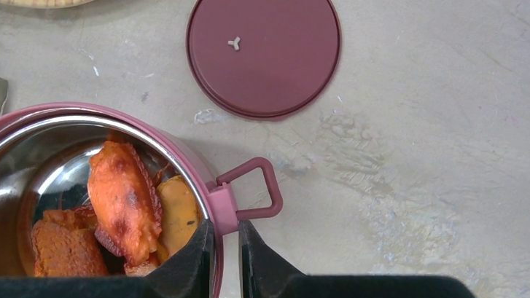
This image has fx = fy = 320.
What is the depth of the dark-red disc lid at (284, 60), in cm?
31.1
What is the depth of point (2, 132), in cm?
15.1
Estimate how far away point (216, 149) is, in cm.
31.2
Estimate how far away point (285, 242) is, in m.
0.31
